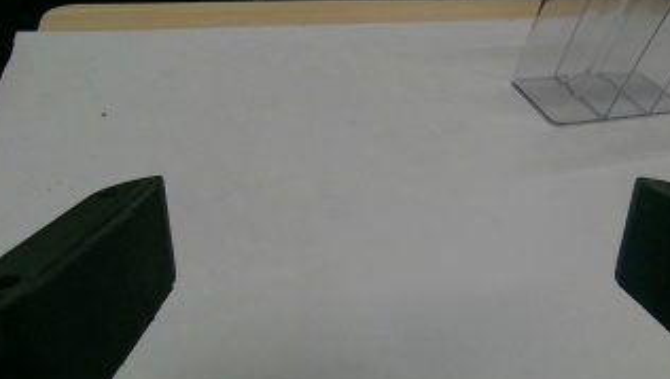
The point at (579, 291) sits 0.210 m from the camera.
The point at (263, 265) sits 0.208 m from the camera.
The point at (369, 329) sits 0.189 m from the camera.
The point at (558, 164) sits 0.278 m from the camera.
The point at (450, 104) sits 0.315 m from the camera.
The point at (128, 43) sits 0.334 m from the camera.
